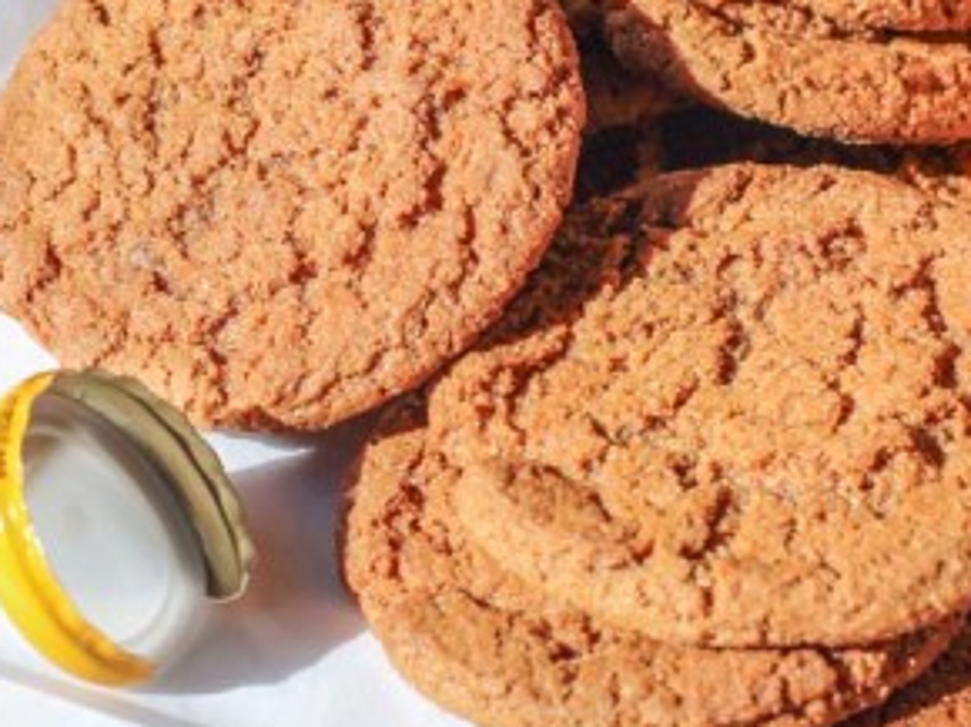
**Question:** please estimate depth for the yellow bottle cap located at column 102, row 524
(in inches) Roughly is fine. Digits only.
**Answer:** 17

